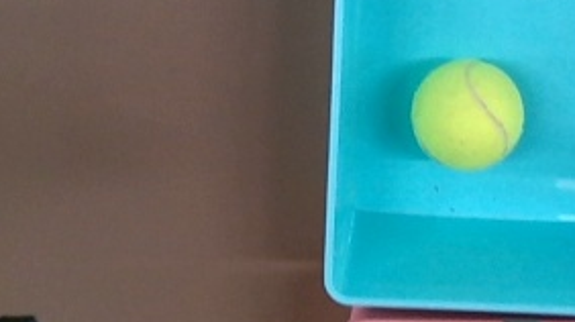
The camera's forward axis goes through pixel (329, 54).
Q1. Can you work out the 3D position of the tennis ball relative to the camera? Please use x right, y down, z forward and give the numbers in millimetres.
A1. (77, 34, 444)

